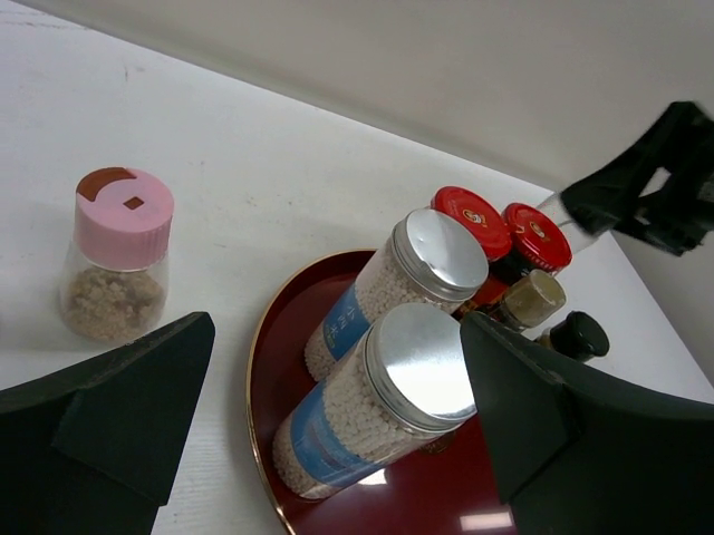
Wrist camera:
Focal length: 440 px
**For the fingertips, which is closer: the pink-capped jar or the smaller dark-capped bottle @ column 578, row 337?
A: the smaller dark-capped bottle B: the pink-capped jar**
B

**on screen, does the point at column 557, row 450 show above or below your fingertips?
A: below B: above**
A

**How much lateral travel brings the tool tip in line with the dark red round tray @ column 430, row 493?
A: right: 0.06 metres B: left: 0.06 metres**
A

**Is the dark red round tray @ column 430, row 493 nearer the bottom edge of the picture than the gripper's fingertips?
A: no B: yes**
B

